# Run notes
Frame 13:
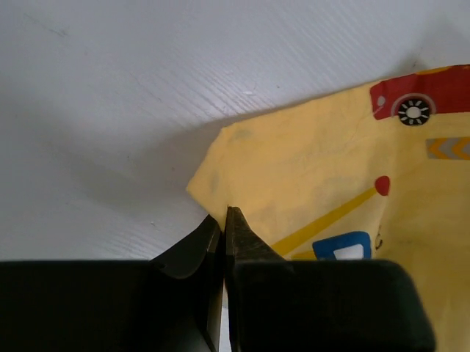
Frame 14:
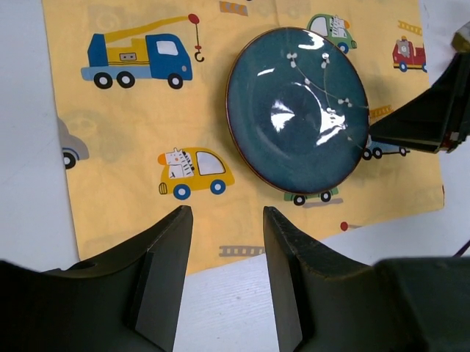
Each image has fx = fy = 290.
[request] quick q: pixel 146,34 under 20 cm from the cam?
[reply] No
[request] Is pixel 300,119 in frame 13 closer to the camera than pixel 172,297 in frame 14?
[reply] No
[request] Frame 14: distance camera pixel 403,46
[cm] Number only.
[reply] 47.3
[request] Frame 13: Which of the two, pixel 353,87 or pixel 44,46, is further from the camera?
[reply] pixel 353,87
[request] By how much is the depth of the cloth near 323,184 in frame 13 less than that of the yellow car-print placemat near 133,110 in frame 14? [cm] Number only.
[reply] 13.8
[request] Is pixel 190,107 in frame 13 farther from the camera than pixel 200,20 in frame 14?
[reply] No
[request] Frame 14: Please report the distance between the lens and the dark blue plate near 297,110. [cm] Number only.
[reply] 38.4
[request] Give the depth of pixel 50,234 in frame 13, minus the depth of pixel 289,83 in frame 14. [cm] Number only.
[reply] -24.5
